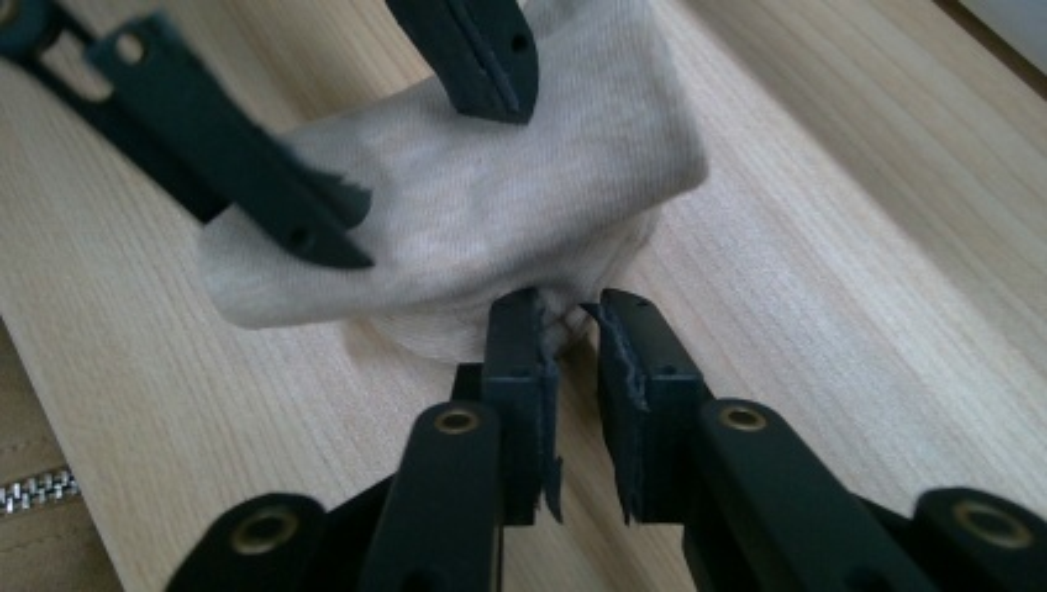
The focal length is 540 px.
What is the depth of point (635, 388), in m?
0.07
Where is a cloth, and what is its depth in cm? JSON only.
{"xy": [509, 210], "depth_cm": 8.4}
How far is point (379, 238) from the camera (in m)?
0.09
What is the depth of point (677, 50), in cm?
12.8
